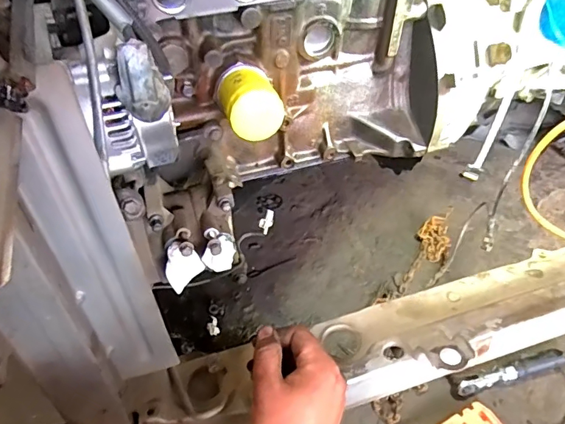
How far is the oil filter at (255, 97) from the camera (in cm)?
55.3
